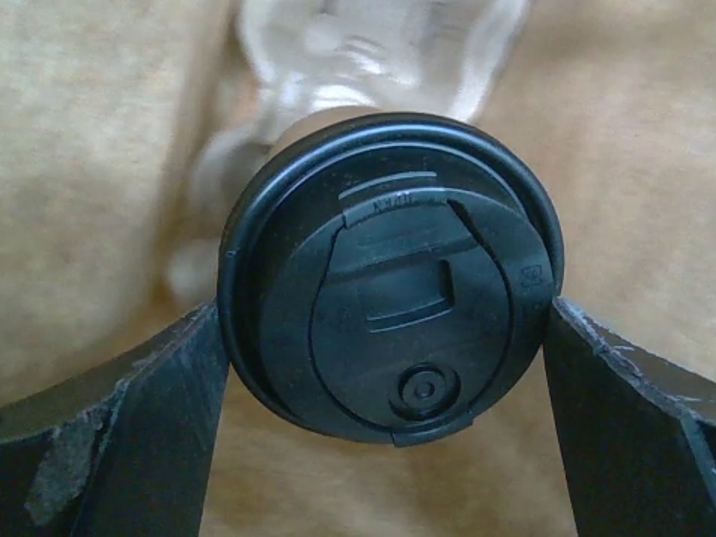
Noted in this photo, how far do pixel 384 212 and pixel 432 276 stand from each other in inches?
0.78

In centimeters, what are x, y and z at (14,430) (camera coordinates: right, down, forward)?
(-4.2, 2.0, 7.5)

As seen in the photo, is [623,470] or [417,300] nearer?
[623,470]

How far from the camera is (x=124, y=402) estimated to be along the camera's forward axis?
90 millimetres

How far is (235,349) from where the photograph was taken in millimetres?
139

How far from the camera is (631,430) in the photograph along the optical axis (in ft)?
0.304

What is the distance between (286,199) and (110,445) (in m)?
0.068

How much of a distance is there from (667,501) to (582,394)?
36 mm

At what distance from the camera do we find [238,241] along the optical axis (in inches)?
5.40

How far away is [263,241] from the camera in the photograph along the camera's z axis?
13.7 centimetres

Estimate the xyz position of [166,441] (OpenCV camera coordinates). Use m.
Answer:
(-0.033, 0.030, 0.106)

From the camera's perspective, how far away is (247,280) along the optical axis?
0.454 feet

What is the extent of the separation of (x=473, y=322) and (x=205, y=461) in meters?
0.067

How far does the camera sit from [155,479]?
4.01 inches

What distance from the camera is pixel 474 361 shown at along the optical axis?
0.145 metres

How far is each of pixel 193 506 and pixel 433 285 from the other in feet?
0.224

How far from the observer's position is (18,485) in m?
0.066

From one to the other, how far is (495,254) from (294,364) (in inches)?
2.09

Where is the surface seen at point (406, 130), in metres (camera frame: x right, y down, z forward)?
(0.012, -0.033, 0.137)

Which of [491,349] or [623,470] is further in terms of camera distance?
[491,349]

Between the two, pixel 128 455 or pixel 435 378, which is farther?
pixel 435 378
